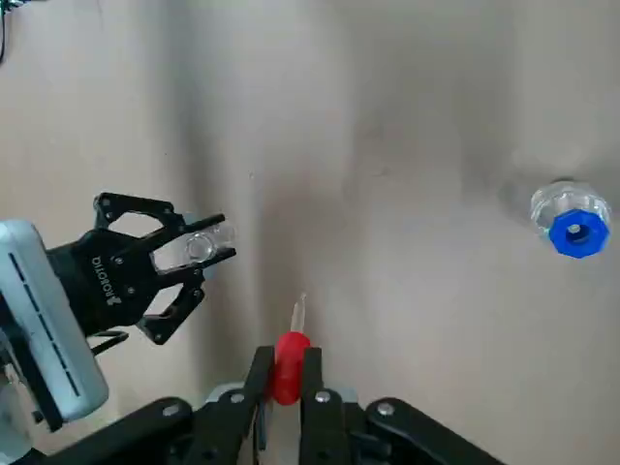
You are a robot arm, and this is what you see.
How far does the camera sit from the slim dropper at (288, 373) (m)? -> 0.141m
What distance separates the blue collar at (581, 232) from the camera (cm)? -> 28.2cm
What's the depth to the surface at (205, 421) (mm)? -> 97mm
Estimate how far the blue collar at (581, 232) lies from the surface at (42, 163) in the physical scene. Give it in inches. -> 36.8in
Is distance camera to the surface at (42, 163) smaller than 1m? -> yes
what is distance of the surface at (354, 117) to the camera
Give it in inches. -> 17.3in
